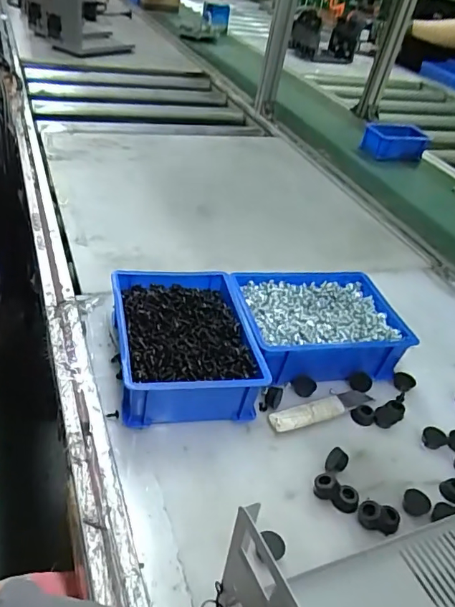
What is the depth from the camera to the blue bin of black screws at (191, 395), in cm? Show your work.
Edges: (121, 372), (270, 373)
True size parallel to the image plane ~ 16.9 cm
Size in the image = sqrt((270 - 121)**2 + (373 - 372)**2) = 149 px
Focal length ~ 480 px
Depth = focal length * true size / size in the image = 480 * 16.9 / 149 = 54.4 cm
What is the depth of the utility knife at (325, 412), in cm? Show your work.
Edges: (270, 426), (368, 395)
True size parallel to the image plane ~ 11.5 cm
Size in the image = sqrt((368 - 270)**2 + (426 - 395)**2) = 103 px
Depth = focal length * true size / size in the image = 480 * 11.5 / 103 = 53.6 cm
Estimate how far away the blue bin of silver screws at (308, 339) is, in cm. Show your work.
Edges: (254, 333), (412, 332)
True size parallel to the image plane ~ 19.7 cm
Size in the image = sqrt((412 - 254)**2 + (333 - 332)**2) = 158 px
Depth = focal length * true size / size in the image = 480 * 19.7 / 158 = 59.8 cm
